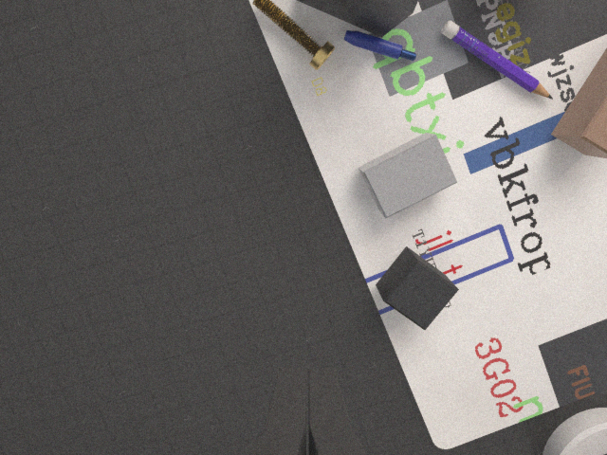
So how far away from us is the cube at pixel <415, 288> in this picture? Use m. Maybe 0.351 meters.
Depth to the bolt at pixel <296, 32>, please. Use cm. It's 33.4 centimeters away.
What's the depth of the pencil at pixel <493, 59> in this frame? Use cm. It's 34.6 centimeters away.
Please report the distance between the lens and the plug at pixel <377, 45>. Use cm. Estimated at 34.2 centimeters.
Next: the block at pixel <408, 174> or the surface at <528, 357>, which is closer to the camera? It looks like the block at pixel <408, 174> is nearer.
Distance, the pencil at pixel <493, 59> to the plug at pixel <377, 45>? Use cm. Close to 7.7 centimeters.
